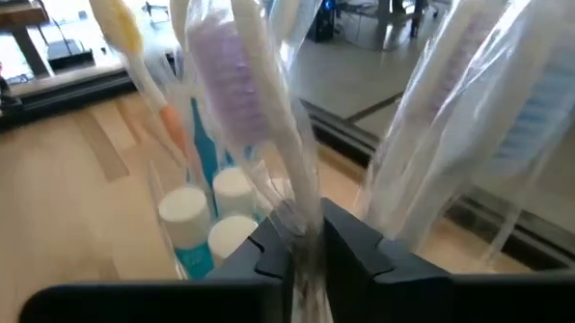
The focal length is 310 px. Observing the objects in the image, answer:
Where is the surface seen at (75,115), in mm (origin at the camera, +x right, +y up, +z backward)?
(-274, 60, -396)

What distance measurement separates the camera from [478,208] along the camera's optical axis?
0.255m

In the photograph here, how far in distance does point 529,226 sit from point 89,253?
0.328 m

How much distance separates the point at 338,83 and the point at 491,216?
218.9 centimetres

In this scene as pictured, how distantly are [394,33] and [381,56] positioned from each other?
51.7 centimetres

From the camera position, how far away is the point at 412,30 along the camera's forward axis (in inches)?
124.90

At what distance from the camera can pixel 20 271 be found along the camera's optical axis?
21.9cm

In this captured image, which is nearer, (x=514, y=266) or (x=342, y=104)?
(x=514, y=266)

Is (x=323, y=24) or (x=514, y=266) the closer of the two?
(x=514, y=266)

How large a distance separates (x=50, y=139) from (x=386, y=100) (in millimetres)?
2038

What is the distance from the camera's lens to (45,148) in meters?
0.339

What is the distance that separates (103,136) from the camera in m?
0.355

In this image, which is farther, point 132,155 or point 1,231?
point 132,155

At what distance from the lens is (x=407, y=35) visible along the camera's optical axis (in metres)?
3.158

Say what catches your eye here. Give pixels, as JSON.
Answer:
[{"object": "wrapped white toothbrush handle", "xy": [302, 176]}]

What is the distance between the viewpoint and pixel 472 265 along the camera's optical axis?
0.720 ft

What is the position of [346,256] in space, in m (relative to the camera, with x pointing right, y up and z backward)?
(0.013, -0.021, -0.071)

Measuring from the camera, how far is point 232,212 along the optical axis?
0.133 m
